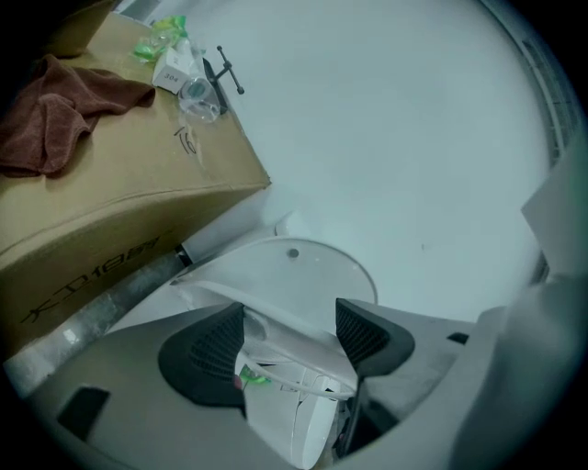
Depth-wise, the spot at (253,127) or the spot at (343,292): which comes first? the spot at (343,292)
From where this photo was taken, how far away is the spot at (193,162)? A rough figure will do. approx. 18 centimetres
Along the viewing direction, how far away is the spot at (407,207)? A rough figure will do. approx. 34 centimetres
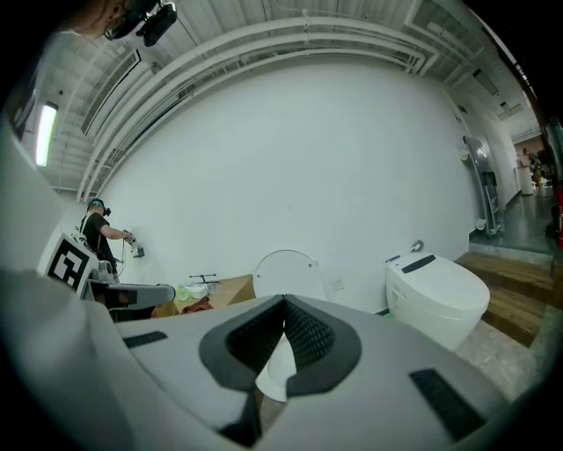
Depth-wise, the spot at (234,293) or the spot at (347,127): which comes first? the spot at (234,293)
From where this photo was taken, how far away is the spot at (345,324)? A rough figure will do. approx. 6 centimetres
Along the viewing direction, how far away is the spot at (398,151)? A rough figure will do. approx. 78 centimetres
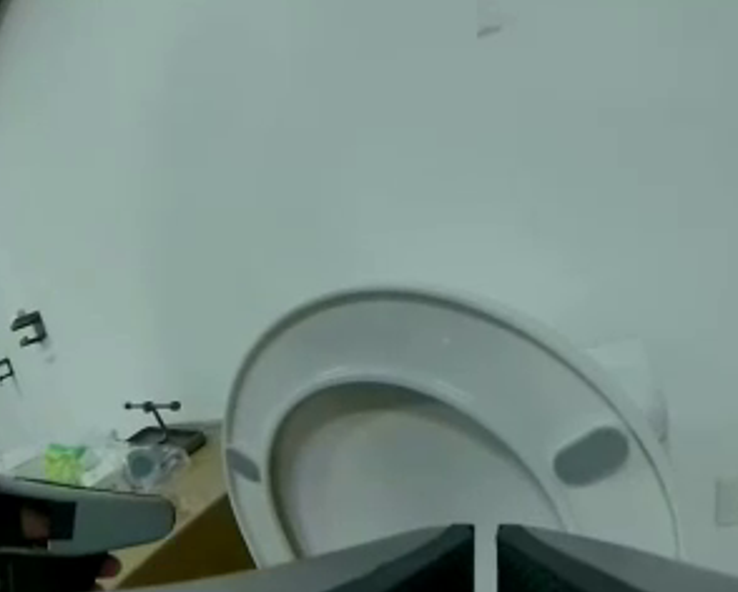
Depth-wise, the spot at (535,417) or the spot at (548,239): which comes first? the spot at (535,417)
From where this photo was taken, how far away is the spot at (448,51)? A rough figure will do. approx. 37 centimetres
Along the viewing direction, how far away is the spot at (550,99)? A rough figure will do. approx. 33 centimetres
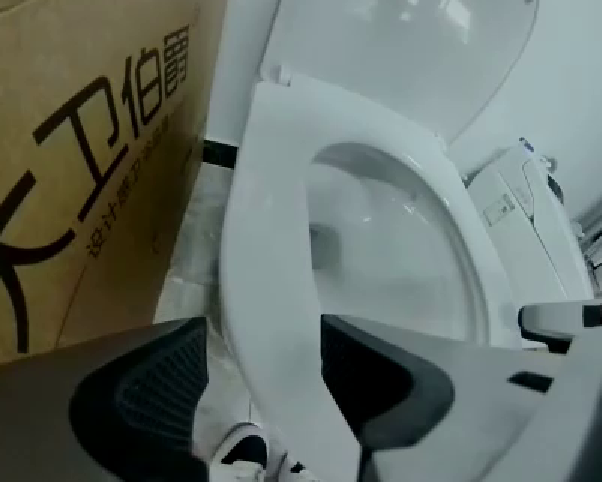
Depth-wise, the spot at (338,86) or the spot at (137,126): which comes first? the spot at (137,126)
From where this photo was taken, how far away is the spot at (135,99)? A rough figure will do. approx. 13 centimetres
Along the viewing direction, how far away is the spot at (353,129)? A rough figure will do. approx. 25 centimetres
